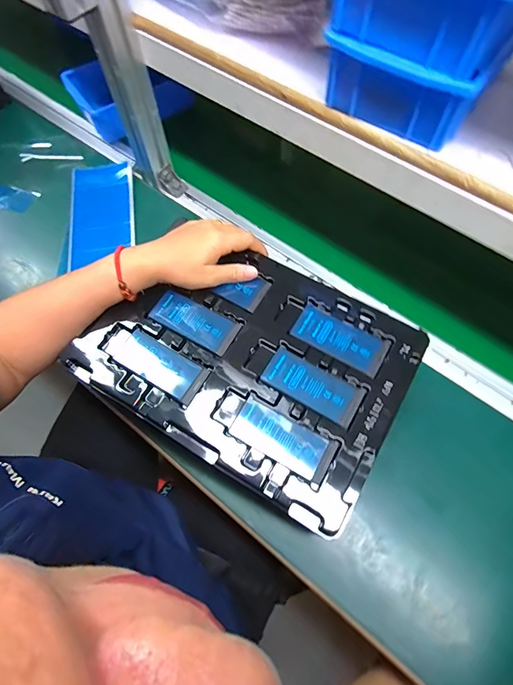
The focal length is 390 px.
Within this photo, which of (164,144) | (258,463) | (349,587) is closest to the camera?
(258,463)

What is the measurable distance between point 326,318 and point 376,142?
0.592 ft

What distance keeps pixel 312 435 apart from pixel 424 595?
21.0 centimetres

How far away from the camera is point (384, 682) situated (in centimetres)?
46.7

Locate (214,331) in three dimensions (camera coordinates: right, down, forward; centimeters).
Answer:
(-4.6, -1.2, 42.7)

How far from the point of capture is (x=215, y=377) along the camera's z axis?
0.40 m

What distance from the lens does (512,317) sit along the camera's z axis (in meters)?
0.81

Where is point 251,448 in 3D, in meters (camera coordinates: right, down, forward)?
(-0.004, 0.103, 0.375)

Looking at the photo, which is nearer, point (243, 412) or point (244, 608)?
point (243, 412)

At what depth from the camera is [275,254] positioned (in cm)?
58.6

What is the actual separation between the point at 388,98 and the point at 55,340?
1.329ft

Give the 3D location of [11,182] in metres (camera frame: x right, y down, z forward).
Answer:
(-0.427, -0.279, 0.671)

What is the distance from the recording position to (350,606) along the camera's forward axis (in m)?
0.40

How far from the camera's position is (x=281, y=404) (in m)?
0.39

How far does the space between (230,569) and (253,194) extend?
84.7 centimetres

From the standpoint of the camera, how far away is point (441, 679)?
0.37 metres

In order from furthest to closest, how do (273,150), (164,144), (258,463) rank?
1. (273,150)
2. (164,144)
3. (258,463)

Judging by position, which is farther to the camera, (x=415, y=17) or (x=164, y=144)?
(x=164, y=144)

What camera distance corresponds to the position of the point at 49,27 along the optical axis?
43.76 inches

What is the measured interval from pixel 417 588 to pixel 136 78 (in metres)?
0.69

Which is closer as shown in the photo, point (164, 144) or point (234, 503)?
point (234, 503)

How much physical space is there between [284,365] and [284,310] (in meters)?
0.07

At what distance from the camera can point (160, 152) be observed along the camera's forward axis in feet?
1.96
